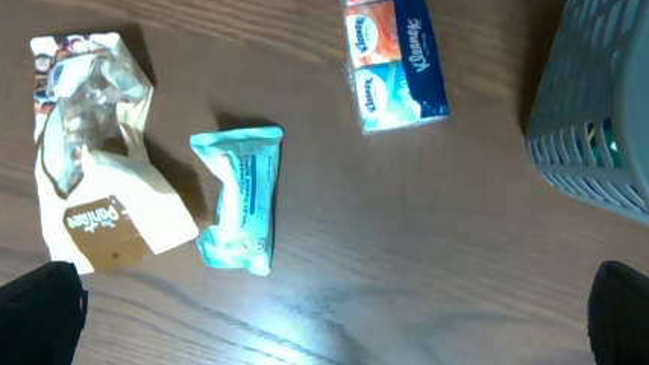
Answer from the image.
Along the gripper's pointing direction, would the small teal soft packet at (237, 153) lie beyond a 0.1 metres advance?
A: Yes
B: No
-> A: Yes
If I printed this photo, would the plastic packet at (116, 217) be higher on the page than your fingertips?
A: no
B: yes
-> B: yes
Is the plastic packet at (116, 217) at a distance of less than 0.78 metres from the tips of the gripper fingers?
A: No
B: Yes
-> B: Yes
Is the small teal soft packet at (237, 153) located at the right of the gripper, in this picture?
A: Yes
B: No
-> B: No
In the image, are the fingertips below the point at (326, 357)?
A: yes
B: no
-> B: no
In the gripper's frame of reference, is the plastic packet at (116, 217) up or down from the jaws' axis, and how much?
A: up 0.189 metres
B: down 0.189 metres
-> B: down 0.189 metres
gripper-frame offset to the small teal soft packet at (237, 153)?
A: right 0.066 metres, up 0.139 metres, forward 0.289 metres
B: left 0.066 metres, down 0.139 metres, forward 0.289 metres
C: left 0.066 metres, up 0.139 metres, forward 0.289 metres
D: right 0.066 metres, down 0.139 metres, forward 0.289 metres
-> B: left 0.066 metres, down 0.139 metres, forward 0.289 metres
